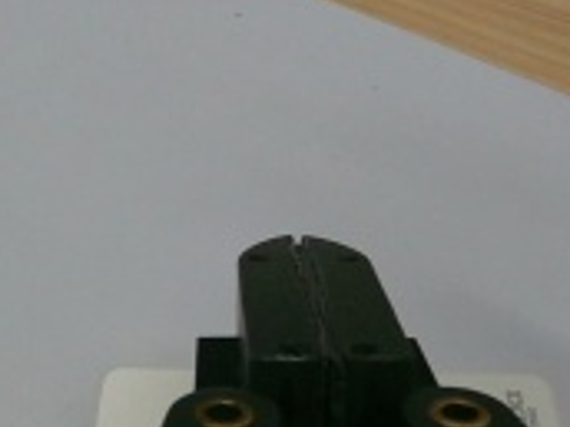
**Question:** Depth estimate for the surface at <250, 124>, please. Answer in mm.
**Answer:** 213 mm

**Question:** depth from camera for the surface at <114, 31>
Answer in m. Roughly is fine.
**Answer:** 0.24 m

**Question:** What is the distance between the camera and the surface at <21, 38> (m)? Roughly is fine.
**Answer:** 0.24 m

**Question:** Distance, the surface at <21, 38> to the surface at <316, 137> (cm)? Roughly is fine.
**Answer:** 11 cm

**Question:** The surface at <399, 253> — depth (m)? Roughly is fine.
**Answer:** 0.18 m

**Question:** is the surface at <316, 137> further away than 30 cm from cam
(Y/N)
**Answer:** N

